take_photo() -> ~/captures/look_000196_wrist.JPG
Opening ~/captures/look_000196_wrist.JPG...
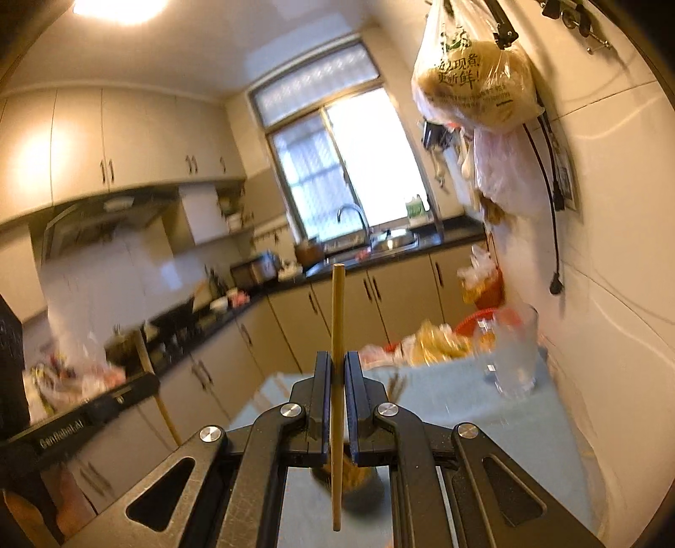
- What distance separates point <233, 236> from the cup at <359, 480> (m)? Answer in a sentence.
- Measured in 3D, the distance from point <233, 236> to the cup at <359, 480> is 2.37 meters.
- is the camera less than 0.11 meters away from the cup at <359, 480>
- no
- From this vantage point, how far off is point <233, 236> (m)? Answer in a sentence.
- In camera coordinates, point <233, 236> has a depth of 2.28 meters.
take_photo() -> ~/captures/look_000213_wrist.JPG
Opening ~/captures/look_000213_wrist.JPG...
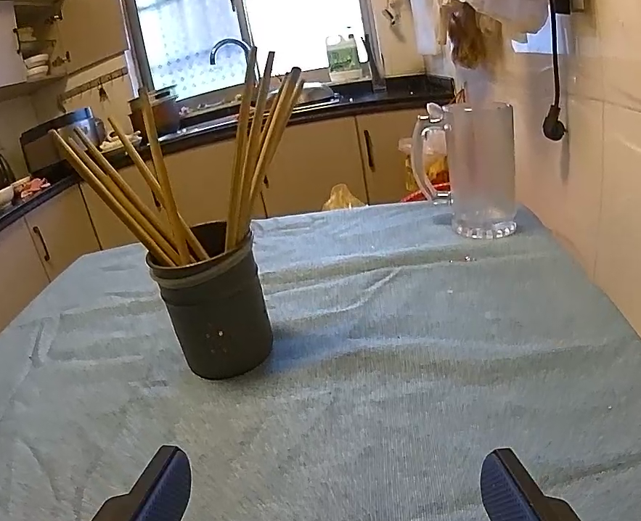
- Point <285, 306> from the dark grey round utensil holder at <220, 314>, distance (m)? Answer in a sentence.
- The actual distance between point <285, 306> and the dark grey round utensil holder at <220, 314> is close to 0.11 meters.
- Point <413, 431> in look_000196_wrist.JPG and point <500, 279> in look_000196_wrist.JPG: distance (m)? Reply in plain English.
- Straight-line distance, point <413, 431> in look_000196_wrist.JPG to point <500, 279> in look_000196_wrist.JPG: 1.23 meters.
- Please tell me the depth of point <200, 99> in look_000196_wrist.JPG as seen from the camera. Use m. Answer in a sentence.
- The z-distance from the camera to point <200, 99> in look_000196_wrist.JPG is 1.54 meters.
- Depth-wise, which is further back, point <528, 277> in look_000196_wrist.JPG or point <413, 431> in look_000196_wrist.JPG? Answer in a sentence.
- Comparing point <528, 277> in look_000196_wrist.JPG with point <413, 431> in look_000196_wrist.JPG, the object at greater depth is point <528, 277> in look_000196_wrist.JPG.
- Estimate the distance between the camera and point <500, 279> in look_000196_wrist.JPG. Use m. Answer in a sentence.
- The range from the camera to point <500, 279> in look_000196_wrist.JPG is 1.03 meters.
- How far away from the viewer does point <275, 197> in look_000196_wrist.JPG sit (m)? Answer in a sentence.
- By my estimate, point <275, 197> in look_000196_wrist.JPG is 2.04 meters from the camera.
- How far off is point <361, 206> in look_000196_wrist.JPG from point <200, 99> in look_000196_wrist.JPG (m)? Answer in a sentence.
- Taking depth into account, point <200, 99> in look_000196_wrist.JPG and point <361, 206> in look_000196_wrist.JPG are 1.71 meters apart.
